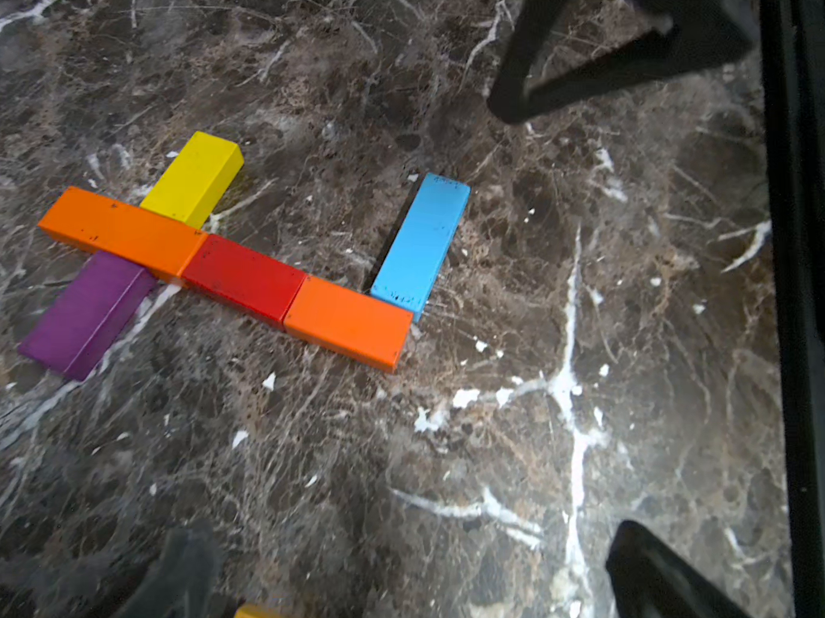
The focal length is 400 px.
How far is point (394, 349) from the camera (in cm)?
20.0
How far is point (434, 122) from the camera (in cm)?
28.5
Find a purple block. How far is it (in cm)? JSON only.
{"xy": [73, 335], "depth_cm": 19.5}
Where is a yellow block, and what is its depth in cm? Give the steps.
Location: (184, 196)
Edge pixels: (169, 217), (222, 139)
Size in pixels = sqrt((222 - 169)^2 + (217 - 139)^2) = 94 px
Physical size: about 5.8 cm
Depth = focal length * physical size / size in pixels = 400 * 5.8 / 94 = 24.7 cm
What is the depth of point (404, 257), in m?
0.222
